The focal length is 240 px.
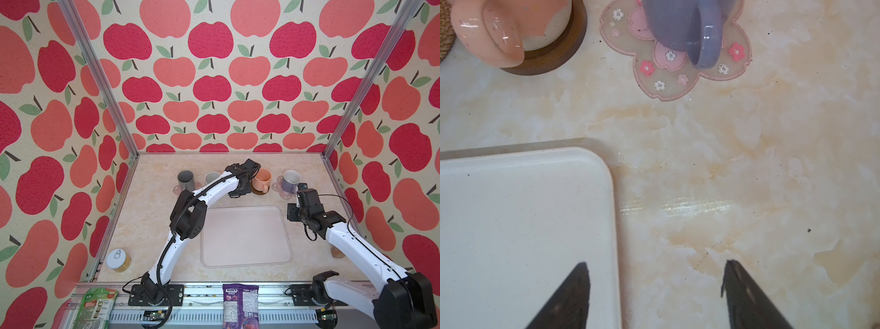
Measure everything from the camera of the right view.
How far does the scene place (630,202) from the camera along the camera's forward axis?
21.2cm

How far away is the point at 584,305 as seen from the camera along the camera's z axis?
95 millimetres

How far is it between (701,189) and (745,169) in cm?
4.3

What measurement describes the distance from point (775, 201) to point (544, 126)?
218 mm

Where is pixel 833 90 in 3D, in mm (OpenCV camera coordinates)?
(170, -68, 236)

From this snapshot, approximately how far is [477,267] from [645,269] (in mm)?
134

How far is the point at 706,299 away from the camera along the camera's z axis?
0.205 m

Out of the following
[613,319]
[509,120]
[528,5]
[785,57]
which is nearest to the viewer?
[528,5]

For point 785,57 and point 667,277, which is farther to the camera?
point 785,57

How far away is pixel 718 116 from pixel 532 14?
6.86 inches

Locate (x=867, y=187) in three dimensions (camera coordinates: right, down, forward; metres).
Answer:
(0.185, 0.019, 0.224)

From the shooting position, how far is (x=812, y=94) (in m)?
0.235

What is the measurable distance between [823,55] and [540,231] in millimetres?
310

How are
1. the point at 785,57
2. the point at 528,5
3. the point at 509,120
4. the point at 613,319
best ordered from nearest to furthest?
the point at 528,5 < the point at 613,319 < the point at 509,120 < the point at 785,57

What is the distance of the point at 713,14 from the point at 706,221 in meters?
0.151

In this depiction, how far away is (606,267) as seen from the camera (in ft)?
0.665

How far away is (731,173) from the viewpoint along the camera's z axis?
220 millimetres

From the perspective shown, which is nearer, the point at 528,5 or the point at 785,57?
the point at 528,5

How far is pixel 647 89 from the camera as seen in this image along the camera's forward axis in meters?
0.227

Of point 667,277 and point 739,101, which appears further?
point 739,101

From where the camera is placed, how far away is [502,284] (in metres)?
0.197

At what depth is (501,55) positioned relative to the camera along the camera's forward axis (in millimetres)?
152

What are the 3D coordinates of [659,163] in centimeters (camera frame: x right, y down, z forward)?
(0.0, -0.2, 21.9)
